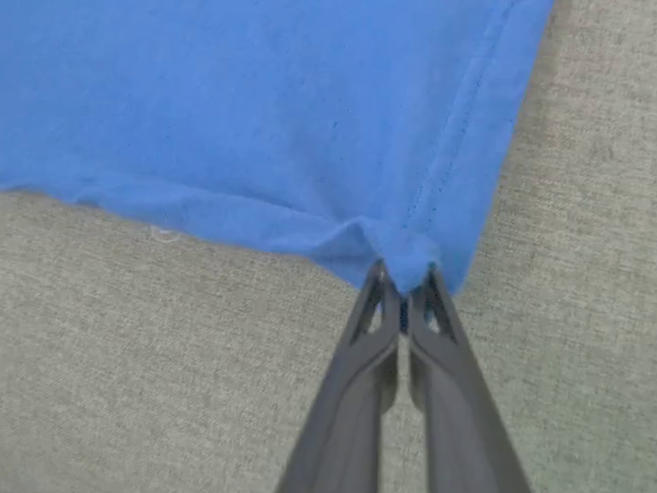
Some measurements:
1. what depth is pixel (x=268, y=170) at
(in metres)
0.159
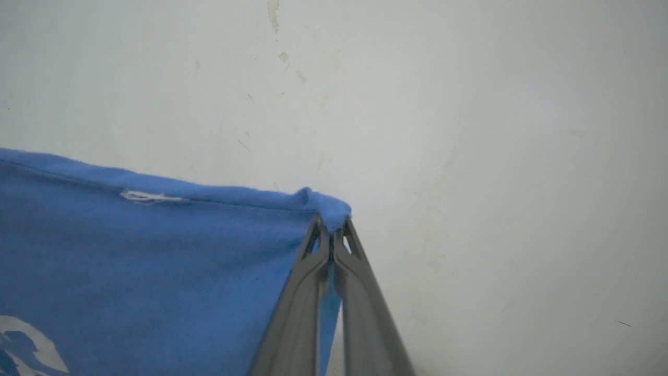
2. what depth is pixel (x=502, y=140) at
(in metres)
0.420
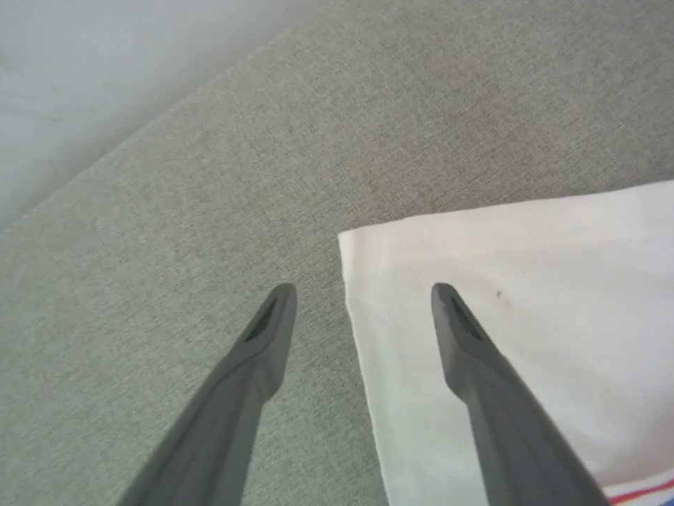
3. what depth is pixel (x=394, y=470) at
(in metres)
0.115
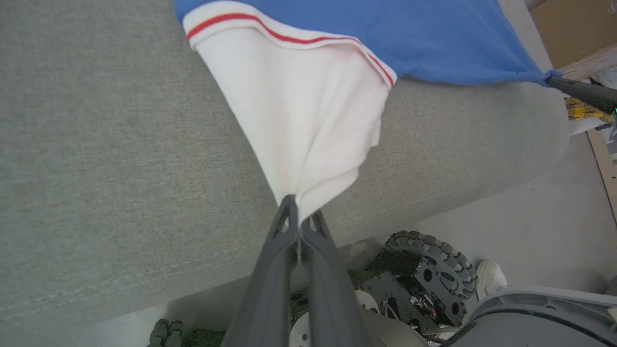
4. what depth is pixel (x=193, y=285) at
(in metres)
0.146
